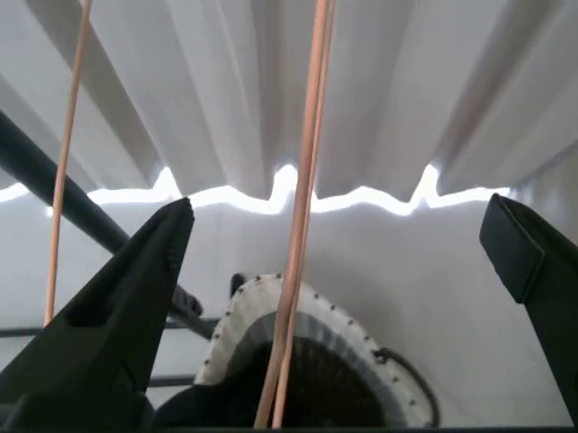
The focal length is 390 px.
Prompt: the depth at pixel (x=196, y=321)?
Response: 60.4 cm

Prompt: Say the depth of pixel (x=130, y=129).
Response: 88.9 cm

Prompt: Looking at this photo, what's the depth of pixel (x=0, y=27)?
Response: 62.7 cm

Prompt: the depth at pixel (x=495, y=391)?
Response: 100.1 cm

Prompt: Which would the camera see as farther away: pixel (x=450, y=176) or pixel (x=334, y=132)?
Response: pixel (x=450, y=176)

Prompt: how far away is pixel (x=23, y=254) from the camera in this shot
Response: 112.1 cm

